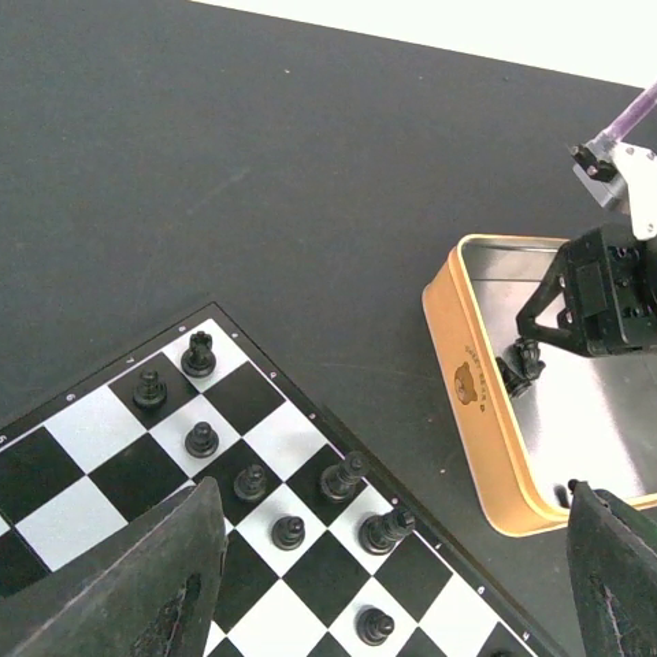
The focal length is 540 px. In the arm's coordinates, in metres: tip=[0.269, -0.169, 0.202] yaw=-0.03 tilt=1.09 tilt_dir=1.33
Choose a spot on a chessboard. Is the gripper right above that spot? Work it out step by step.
Chessboard: at (86, 461)
Going straight down, the gripper lands at: (250, 619)
Offset right in the image ≈ -0.083 m
Offset up in the image ≈ 0.060 m
Image right, in the arm's axes = (cos(yaw), sin(yaw)) = (cos(-0.03), sin(-0.03)) = (1.000, -0.030)
Image up, in the arm's axes = (-sin(yaw), cos(yaw)) = (0.030, 1.000)
Move = offset right × image right + offset up × image up = -0.083 × (1.000, -0.030) + 0.060 × (0.030, 1.000) = (-0.081, 0.062) m
Target = tip + move = (0.269, -0.169) + (-0.081, 0.062) = (0.188, -0.107) m
Length of the move = √((-0.081)² + 0.062²) = 0.102 m
Lined up (within 0.02 m)? 0.102 ≥ 0.02, so no
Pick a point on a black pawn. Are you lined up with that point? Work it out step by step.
Black pawn: at (382, 533)
Going straight down, the gripper lands at: (250, 619)
Offset right in the image ≈ 0.054 m
Offset up in the image ≈ 0.038 m
Image right, in the arm's axes = (cos(yaw), sin(yaw)) = (cos(-0.03), sin(-0.03)) = (1.000, -0.030)
Image up, in the arm's axes = (-sin(yaw), cos(yaw)) = (0.030, 1.000)
Move = offset right × image right + offset up × image up = 0.054 × (1.000, -0.030) + 0.038 × (0.030, 1.000) = (0.055, 0.036) m
Target = tip + move = (0.269, -0.169) + (0.055, 0.036) = (0.324, -0.133) m
Length of the move = √(0.055² + 0.036²) = 0.066 m
Lined up (within 0.02 m)? 0.066 ≥ 0.02, so no
